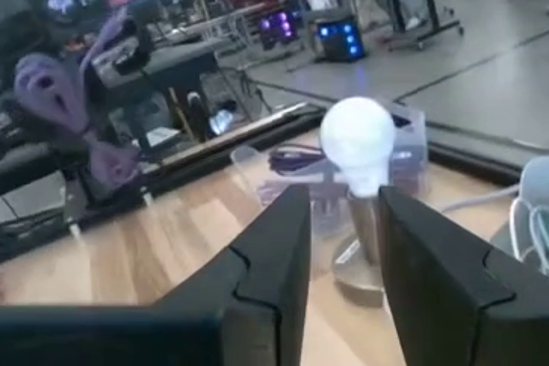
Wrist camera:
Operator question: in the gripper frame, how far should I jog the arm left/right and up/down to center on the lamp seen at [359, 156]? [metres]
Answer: 0.035 m to the right; 0.099 m down
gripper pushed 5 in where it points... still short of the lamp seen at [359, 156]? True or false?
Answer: true
